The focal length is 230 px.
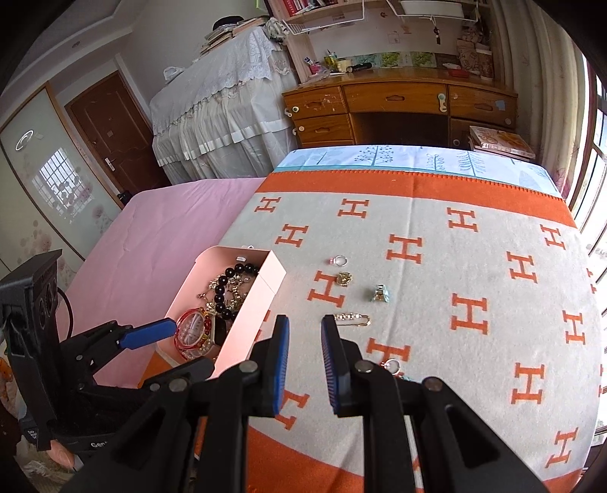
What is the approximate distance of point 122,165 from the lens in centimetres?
214.6

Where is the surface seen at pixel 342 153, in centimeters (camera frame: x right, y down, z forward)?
(8.7, -24.7, 48.9)

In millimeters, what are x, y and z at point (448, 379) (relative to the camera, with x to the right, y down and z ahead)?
(139, 115, 172)

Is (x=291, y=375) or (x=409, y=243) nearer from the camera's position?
(x=291, y=375)

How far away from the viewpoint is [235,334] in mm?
239

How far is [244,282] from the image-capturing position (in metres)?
0.327

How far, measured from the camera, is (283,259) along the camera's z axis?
338 millimetres

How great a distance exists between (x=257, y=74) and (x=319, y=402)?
1454mm

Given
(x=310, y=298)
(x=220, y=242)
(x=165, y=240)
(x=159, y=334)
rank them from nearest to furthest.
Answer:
1. (x=159, y=334)
2. (x=310, y=298)
3. (x=220, y=242)
4. (x=165, y=240)

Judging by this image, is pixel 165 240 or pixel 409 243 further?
pixel 165 240

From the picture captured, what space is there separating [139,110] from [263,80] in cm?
248.5

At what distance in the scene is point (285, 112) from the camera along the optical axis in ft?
3.671

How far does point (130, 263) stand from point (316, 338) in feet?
3.117

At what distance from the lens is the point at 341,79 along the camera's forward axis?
886 millimetres

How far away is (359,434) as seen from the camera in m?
0.170

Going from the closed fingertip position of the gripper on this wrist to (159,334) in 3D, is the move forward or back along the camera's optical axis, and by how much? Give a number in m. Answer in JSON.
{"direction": "forward", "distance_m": 0.048}

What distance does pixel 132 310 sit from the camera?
60.5cm

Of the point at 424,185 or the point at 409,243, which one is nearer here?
the point at 409,243

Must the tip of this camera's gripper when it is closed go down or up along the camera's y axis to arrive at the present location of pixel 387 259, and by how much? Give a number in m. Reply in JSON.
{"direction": "up", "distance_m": 0.038}

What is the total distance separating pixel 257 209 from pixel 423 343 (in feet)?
1.209

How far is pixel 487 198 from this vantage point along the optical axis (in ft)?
0.923

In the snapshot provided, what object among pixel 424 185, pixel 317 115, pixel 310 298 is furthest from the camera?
pixel 317 115

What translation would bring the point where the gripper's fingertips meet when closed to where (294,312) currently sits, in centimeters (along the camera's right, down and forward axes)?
(-1.3, 2.6, 14.9)

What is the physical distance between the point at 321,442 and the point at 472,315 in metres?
0.204

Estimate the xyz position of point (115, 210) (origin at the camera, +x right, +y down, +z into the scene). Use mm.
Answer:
(-2014, -540, 1819)

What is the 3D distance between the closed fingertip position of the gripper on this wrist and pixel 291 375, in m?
0.134

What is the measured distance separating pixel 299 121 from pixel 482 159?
3.404ft
